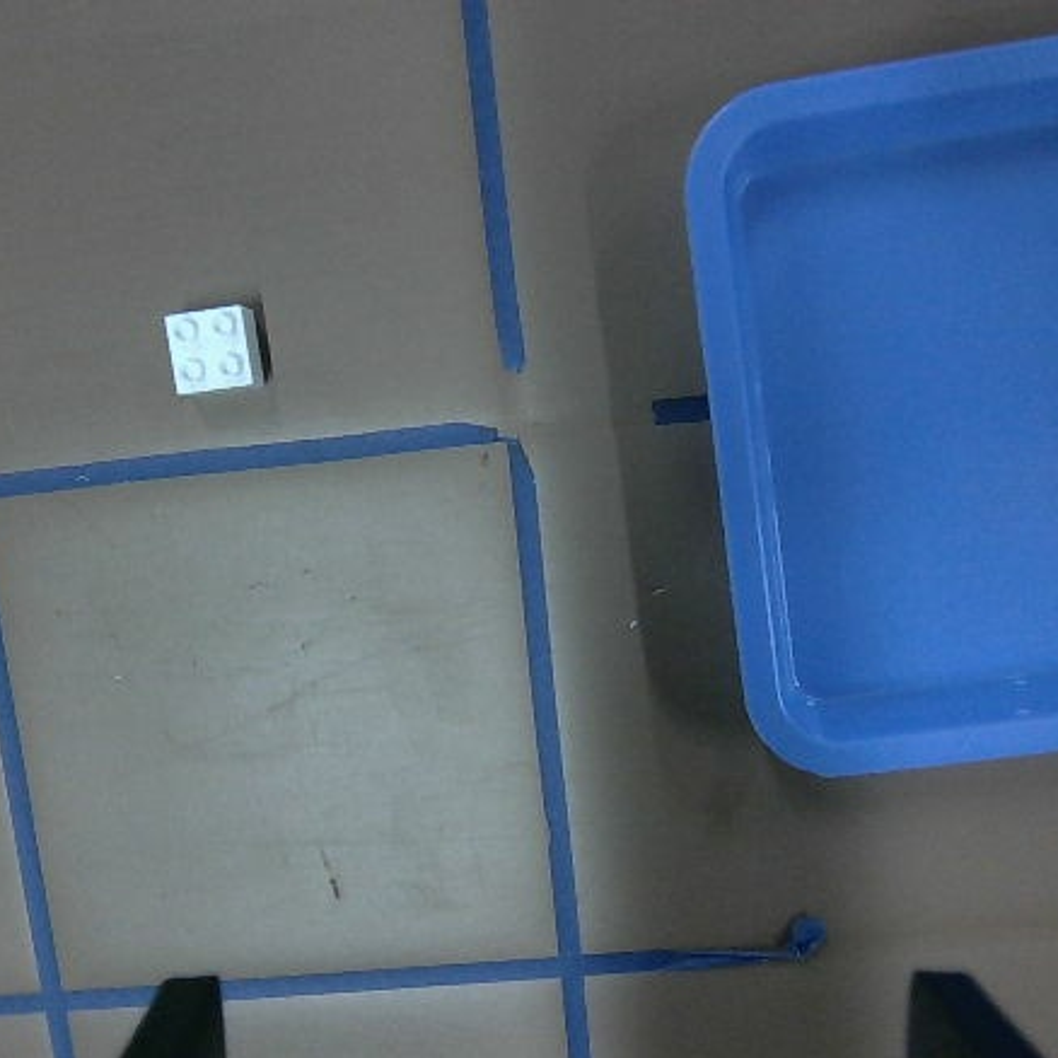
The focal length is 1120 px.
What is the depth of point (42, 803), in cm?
51.0
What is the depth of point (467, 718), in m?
0.49
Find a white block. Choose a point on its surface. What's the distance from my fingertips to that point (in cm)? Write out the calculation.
Where the fingertips would meet: at (571, 984), depth ≈ 16.0 cm
White block: at (213, 344), depth ≈ 45.9 cm
Ahead = object depth - fingertip depth = 45.9 - 16.0 = 29.9 cm
Right of the fingertips ≈ -12.5 cm
Down from the fingertips ≈ -15.4 cm
Total distance = √(ahead² + right² + down²) = √(29.9² + (-12.5)² + (-15.4)²) = 35.9 cm
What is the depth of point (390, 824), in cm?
50.0
